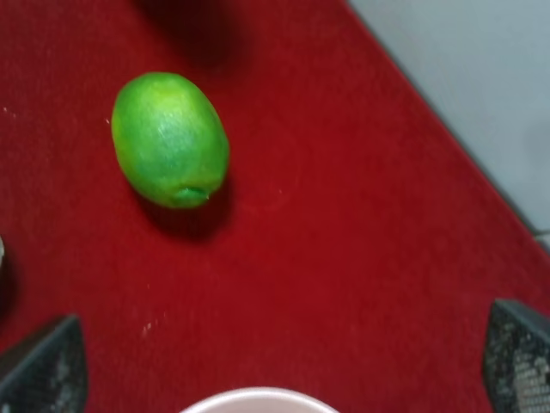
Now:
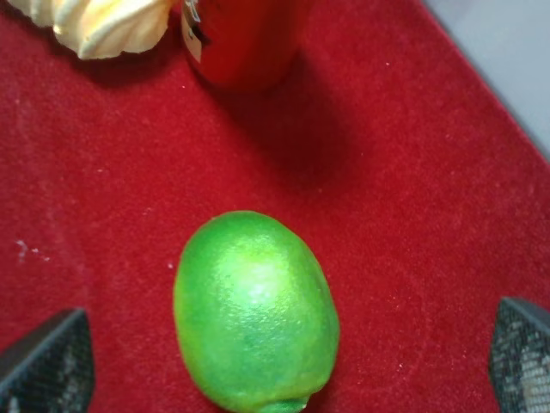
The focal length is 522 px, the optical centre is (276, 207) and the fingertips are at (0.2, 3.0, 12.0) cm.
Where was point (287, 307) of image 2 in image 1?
[189, 122]
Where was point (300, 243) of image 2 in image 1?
[199, 90]
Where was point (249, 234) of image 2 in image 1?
[162, 80]
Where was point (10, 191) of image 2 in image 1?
out of view
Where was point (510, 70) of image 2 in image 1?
out of view
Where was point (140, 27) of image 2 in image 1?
out of view
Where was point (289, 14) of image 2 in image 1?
out of view
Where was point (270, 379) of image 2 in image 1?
[180, 168]
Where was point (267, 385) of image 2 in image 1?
[179, 172]
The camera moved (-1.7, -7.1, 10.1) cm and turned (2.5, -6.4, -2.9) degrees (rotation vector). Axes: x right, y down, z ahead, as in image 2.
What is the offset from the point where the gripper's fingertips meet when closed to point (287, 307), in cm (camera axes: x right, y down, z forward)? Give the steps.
In image 1: (189, 122)
Lens distortion: small
With the camera's turn undone = (189, 122) rotated by (-2.5, 6.4, 2.9) degrees = (252, 143)
Parallax in y = 143 - 307 = -164 px
Pixels from centre = 143 - 207 = -64 px
Depth = (focal length * move down - pixels from centre * move ahead) / parallax = (522 * (-7.1) - (-64) * 10.1) / (-164) = (-3706.2 - (-646.4)) / (-164) = -3059.8 / (-164) = 18.7 cm
Right of the camera = (x - centre x) * depth / focal length = (287 - 276) * 18.7 / 522 = 0.4 cm
Down from the camera = (y - centre y) * depth / focal length = (307 - 207) * 18.7 / 522 = 3.6 cm
From the fingertips = (right, down, depth) - fingertips = (0.4, 3.6, 18.7) - (0.2, 3.0, 12.0) = (0.2, 0.6, 6.7) cm
Is that point where the fingertips would close? no
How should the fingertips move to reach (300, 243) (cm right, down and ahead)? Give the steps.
In image 1: (199, 90)
Lens distortion: small
With the camera's turn undone = (199, 90) rotated by (-2.5, 6.4, 2.9) degrees = (264, 112)
Parallax in y = 112 - 243 = -131 px
Pixels from centre = 112 - 207 = -95 px
Depth = (focal length * move down - pixels from centre * move ahead) / parallax = (522 * (-7.1) - (-95) * 10.1) / (-131) = (-3706.2 - (-959.5)) / (-131) = -2746.7 / (-131) = 21.0 cm
Right of the camera = (x - centre x) * depth / focal length = (300 - 276) * 21.0 / 522 = 1.0 cm
Down from the camera = (y - centre y) * depth / focal length = (243 - 207) * 21.0 / 522 = 1.4 cm
From the fingertips = (right, down, depth) - fingertips = (1.0, 1.4, 21.0) - (0.2, 3.0, 12.0) = (0.8, -1.6, 9.0) cm
Is that point where the fingertips would close? no
